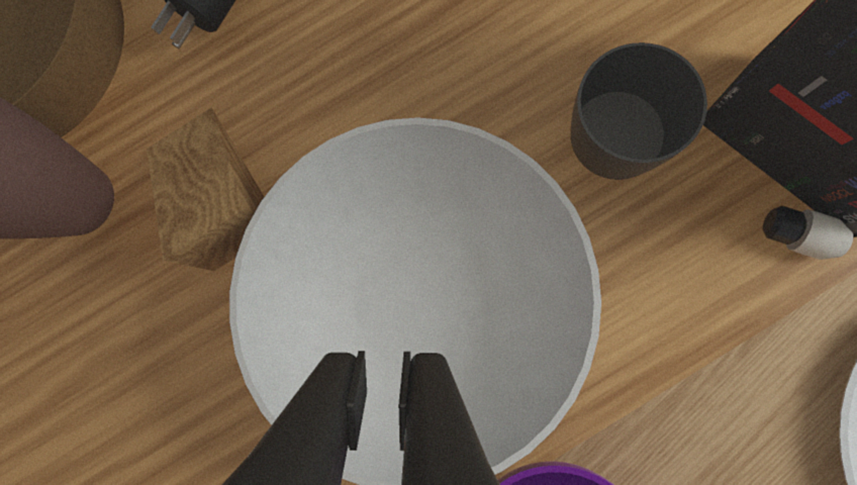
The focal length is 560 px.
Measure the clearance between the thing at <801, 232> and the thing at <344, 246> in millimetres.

96

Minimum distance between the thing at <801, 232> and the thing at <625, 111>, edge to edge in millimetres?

55

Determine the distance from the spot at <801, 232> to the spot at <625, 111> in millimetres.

101

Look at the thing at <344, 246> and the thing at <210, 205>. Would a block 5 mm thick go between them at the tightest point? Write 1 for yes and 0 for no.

0

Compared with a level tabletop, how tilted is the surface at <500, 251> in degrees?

34

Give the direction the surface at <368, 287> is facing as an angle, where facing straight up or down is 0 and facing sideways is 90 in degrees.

0

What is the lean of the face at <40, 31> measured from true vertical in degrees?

90

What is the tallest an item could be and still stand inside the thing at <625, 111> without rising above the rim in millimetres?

42

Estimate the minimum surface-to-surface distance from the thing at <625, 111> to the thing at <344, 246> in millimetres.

25

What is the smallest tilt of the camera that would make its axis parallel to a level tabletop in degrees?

80

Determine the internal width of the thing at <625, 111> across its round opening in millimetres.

53

